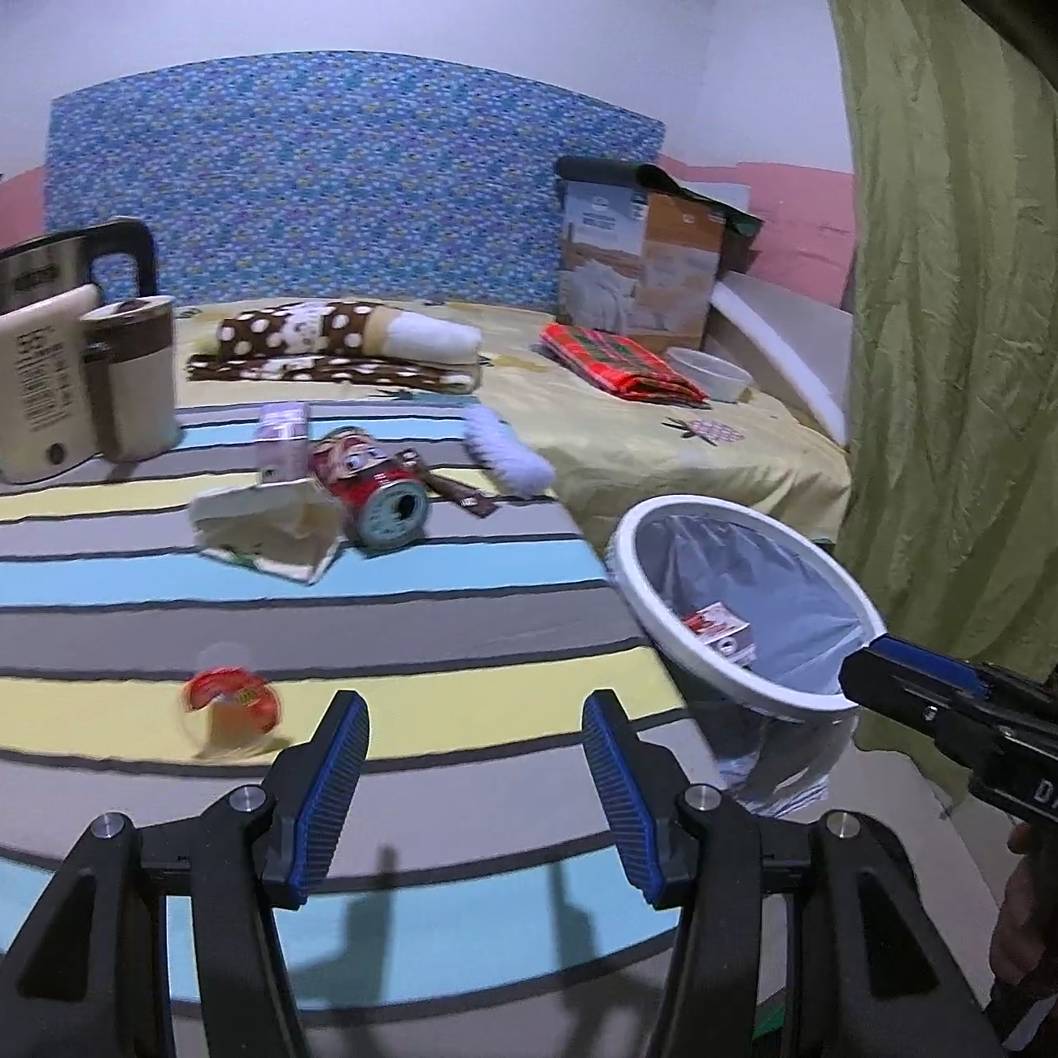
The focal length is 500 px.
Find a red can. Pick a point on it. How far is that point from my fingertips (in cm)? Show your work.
Where the fingertips would meet: at (479, 701), depth ≈ 13.1 cm
Red can: at (383, 497), depth ≈ 28.5 cm
Ahead = object depth - fingertip depth = 28.5 - 13.1 = 15.4 cm
Right of the fingertips ≈ -5.6 cm
Down from the fingertips ≈ -7.7 cm
Total distance = √(ahead² + right² + down²) = √(15.4² + (-5.6)² + (-7.7)²) = 18.1 cm
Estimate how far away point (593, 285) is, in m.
1.235
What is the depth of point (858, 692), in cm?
12.8
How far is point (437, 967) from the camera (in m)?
0.130
